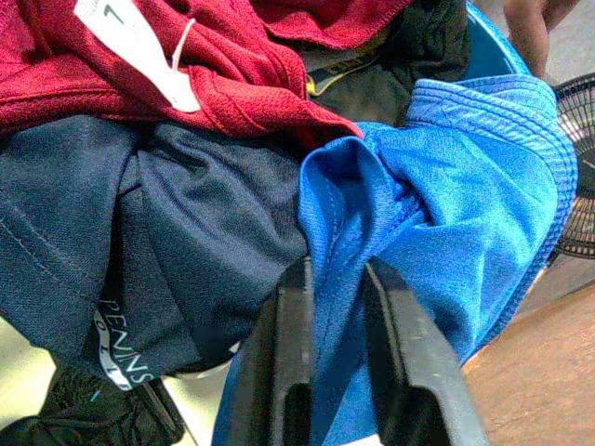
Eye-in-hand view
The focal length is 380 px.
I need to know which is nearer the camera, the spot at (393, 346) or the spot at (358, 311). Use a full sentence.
Of the spot at (358, 311) and the spot at (393, 346), the one nearer the lens is the spot at (393, 346).
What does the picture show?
A close-up of a pile of red, navy and bright blue clothes, with a dark two-fingered gripper at the bottom and part of a fan at the right edge.
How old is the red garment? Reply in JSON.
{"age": null, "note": "can't tell from the photo"}
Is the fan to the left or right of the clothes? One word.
Right
